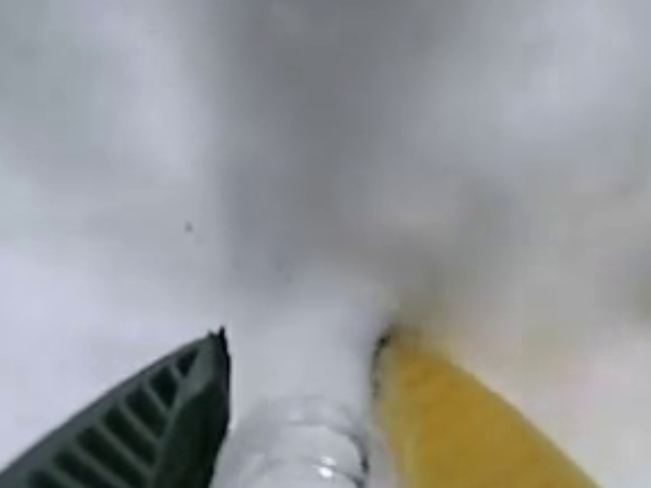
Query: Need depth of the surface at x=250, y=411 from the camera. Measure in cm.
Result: The surface at x=250, y=411 sits about 16.1 cm away.
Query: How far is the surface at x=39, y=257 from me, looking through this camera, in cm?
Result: It's roughly 15.1 cm from the lens.
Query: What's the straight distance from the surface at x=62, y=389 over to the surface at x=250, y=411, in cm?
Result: approx 3.5 cm
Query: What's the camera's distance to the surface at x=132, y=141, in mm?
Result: Roughly 126 mm from the viewpoint.
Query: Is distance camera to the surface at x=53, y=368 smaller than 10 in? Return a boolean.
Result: true
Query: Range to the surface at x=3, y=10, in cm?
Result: About 11.9 cm from the camera.
